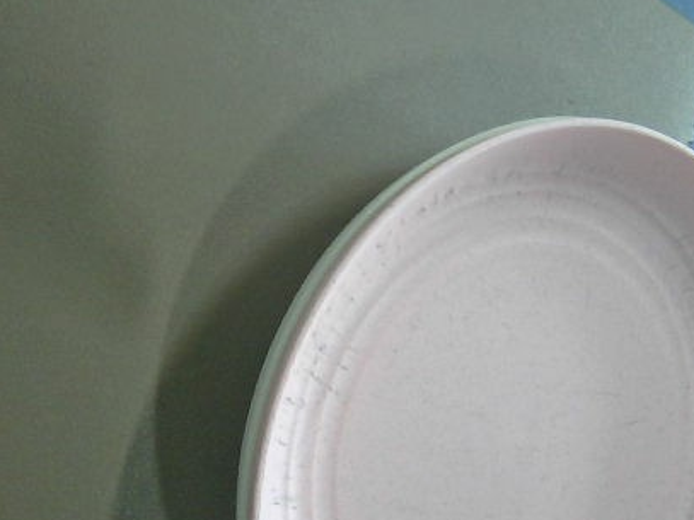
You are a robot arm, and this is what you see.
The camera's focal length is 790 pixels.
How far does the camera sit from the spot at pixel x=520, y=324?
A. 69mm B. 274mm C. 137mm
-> B
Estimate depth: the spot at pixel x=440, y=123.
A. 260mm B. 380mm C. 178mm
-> A
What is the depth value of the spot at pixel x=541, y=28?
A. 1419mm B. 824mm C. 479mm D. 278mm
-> D
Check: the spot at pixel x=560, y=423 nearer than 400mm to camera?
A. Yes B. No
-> A
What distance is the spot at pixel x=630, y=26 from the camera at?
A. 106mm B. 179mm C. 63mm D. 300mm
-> D
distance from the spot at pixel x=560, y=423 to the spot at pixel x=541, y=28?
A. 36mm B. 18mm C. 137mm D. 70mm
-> C
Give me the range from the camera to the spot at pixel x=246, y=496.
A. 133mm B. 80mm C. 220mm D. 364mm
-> C
